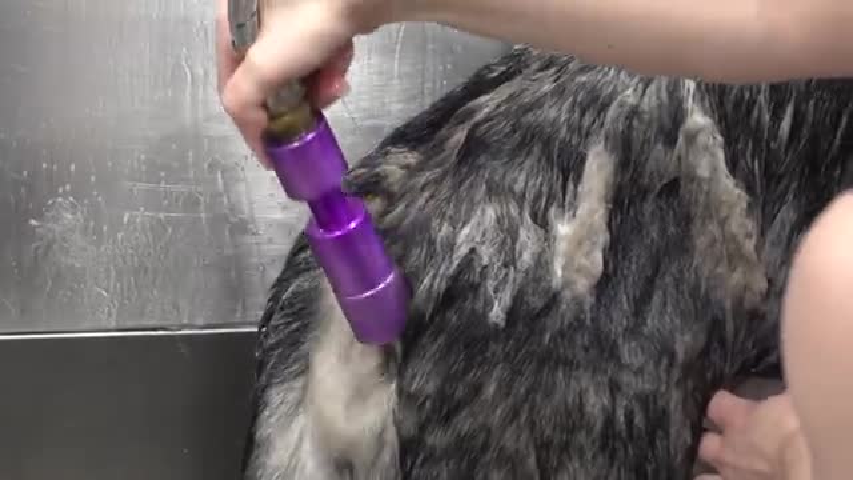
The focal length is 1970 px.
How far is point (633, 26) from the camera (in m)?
1.041
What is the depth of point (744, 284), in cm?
120.0
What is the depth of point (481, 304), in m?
1.214
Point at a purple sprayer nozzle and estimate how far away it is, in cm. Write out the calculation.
Position in the image: (343, 235)
Endpoints: (297, 139), (391, 339)
Span in pixels = sqrt((391 - 297)**2 + (339 - 139)**2) = 221 px
Real span ~ 13.0 cm
Depth = focal length * real span / span in pixels = 1970 * 13.0 / 221 = 115.9 cm
